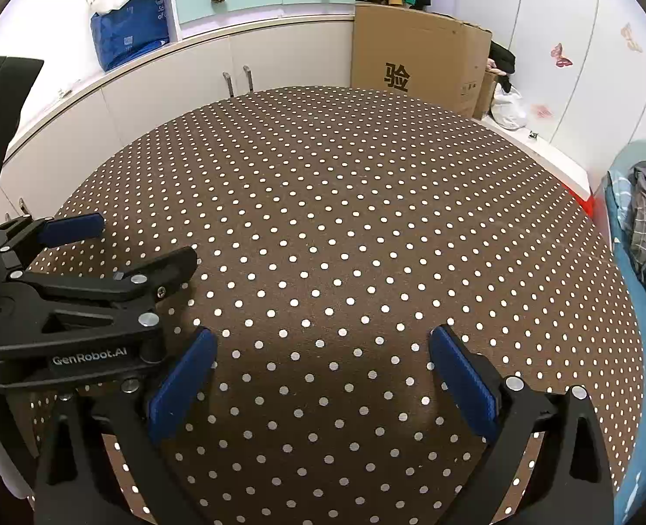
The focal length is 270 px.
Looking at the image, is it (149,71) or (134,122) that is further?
(134,122)

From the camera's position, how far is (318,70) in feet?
2.87

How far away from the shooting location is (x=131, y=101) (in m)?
0.48

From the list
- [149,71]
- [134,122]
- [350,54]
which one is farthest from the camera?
[350,54]

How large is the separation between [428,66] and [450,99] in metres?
0.20

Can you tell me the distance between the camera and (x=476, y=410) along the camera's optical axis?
0.07 m

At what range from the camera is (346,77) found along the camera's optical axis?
3.302 ft

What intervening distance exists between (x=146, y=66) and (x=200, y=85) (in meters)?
0.20

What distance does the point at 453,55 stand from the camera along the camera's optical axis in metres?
0.62

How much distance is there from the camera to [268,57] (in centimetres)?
69.0

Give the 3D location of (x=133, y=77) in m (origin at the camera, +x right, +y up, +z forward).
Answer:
(-0.494, 0.477, 0.433)

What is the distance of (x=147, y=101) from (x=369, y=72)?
77.8 cm

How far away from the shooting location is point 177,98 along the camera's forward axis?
1.900 ft

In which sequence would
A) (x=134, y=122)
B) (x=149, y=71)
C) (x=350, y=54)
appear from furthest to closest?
1. (x=350, y=54)
2. (x=134, y=122)
3. (x=149, y=71)

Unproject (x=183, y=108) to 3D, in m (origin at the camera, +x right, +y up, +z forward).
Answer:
(-0.414, 0.452, 0.617)

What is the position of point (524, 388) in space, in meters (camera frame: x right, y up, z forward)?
(0.064, -0.041, 0.060)

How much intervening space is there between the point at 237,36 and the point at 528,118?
1455 mm

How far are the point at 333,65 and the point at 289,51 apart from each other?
0.839ft

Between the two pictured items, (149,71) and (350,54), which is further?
(350,54)

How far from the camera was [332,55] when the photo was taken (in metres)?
0.86

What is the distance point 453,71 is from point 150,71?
3.152ft

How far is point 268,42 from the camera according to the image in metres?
0.65
